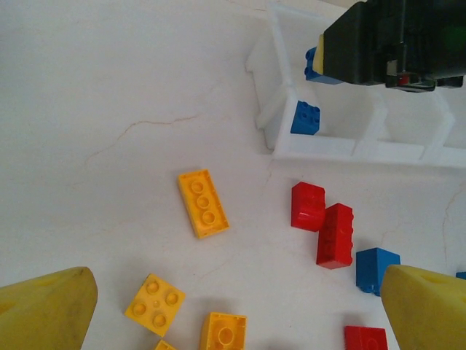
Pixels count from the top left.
end effector tip to the long yellow brick at <203, 203> distance:
188 mm
the blue brick at <377, 268> side relative to gripper (left/right):
right
the square yellow brick at <154, 305> distance from fingertips:
134 mm
measured fingertip distance to the orange brick at <222, 335>:
162 mm
